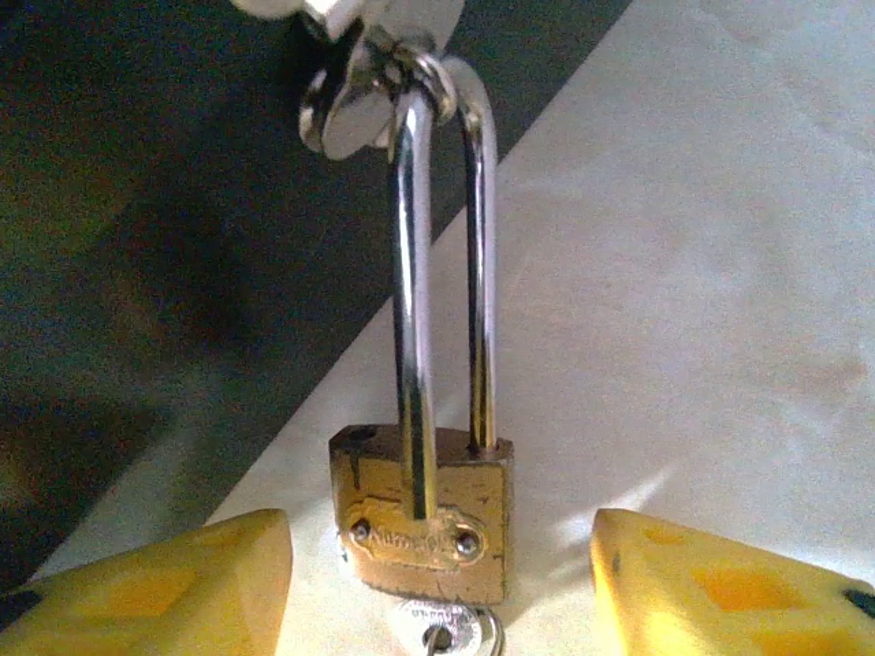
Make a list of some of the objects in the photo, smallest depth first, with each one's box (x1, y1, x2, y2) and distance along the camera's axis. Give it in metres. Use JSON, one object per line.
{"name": "black panel", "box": [0, 0, 629, 530], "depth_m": 0.062}
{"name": "silver metal latch", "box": [232, 0, 463, 160], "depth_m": 0.064}
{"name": "brass padlock", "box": [329, 52, 513, 605], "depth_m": 0.076}

